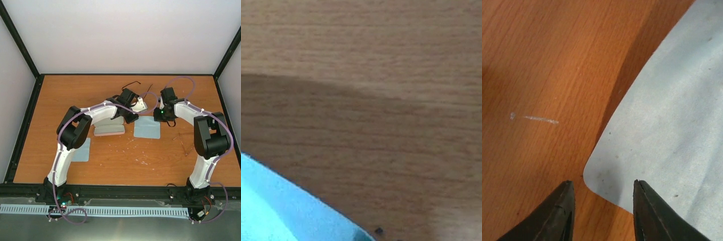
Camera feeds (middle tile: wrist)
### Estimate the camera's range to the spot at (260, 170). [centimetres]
Approximately 13.0 cm.

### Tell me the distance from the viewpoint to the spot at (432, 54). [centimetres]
11.5 cm, roughly.

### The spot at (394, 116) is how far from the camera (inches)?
I'd say 4.7 in.

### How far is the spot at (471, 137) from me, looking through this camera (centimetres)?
Maybe 11.5 cm.

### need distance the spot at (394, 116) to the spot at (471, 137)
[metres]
Just about 0.021 m.

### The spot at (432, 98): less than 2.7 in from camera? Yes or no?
no

